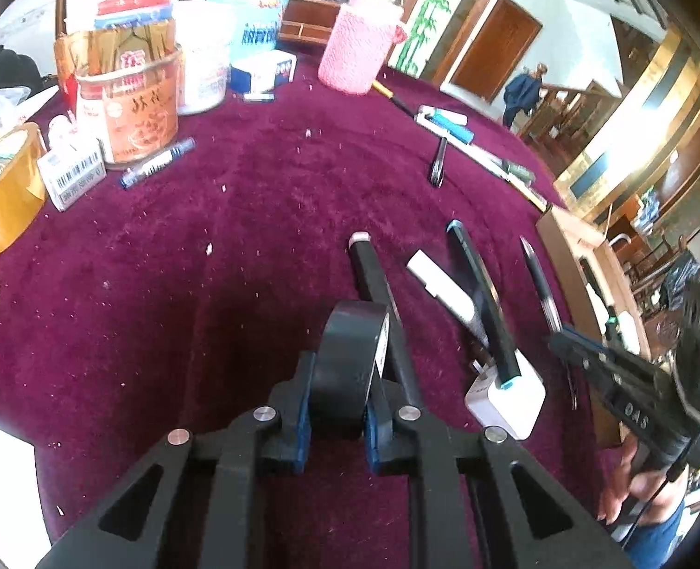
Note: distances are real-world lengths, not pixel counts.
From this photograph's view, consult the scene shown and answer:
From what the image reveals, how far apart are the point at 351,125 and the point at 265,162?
126 mm

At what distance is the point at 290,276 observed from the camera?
0.162m

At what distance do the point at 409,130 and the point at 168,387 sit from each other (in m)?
0.361

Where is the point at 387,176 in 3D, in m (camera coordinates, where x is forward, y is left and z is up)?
(0.246, -0.035, 0.097)

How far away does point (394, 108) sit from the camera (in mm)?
345

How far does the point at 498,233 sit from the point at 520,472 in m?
0.268

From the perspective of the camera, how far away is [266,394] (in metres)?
0.126

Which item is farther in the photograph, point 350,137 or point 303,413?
point 350,137

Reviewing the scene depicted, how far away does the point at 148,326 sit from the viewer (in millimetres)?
119

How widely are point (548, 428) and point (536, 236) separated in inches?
9.38

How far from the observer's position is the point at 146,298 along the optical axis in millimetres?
125

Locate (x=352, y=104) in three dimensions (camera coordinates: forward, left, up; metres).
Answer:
(0.307, -0.006, 0.224)

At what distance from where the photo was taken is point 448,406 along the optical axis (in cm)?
15.6

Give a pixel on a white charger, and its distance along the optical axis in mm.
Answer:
(507, 402), 143 mm

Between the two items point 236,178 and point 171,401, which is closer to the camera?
point 171,401

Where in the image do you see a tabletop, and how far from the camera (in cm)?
(211, 281), 14.3 cm

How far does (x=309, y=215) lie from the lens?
190 millimetres

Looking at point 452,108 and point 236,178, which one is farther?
point 452,108

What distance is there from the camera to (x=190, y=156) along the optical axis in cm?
18.1
